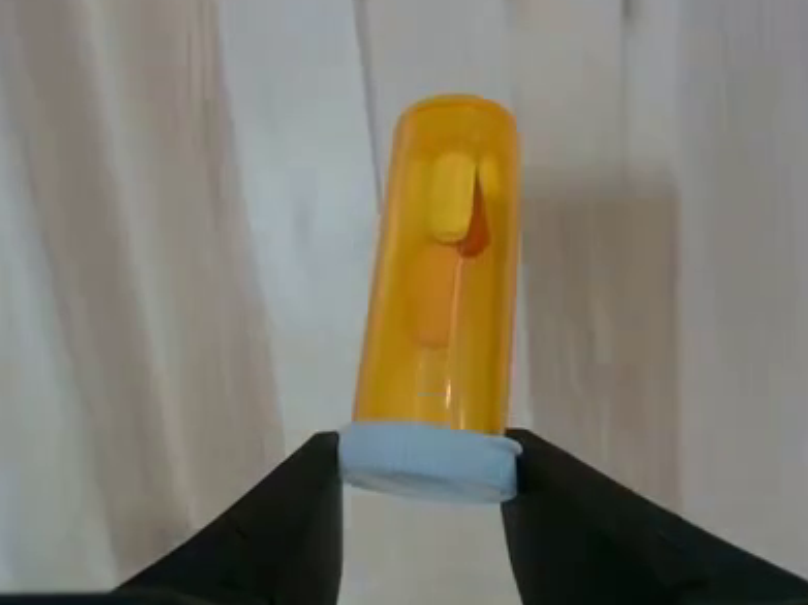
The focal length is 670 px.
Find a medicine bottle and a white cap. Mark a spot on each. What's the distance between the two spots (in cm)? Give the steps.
Medicine bottle: at (439, 267), depth ~ 9.8 cm
White cap: at (428, 463), depth ~ 8.8 cm
Offset across the image ~ 2.7 cm
Depth offset = 9.8 - 8.8 = 1.0 cm
Total distance = sqrt(offset across the image**2 + depth offset**2) = sqrt(2.7**2 + 1.0**2) = 2.9 cm
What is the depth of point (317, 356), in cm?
22.4
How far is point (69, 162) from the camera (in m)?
0.223
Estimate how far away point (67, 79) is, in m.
0.216
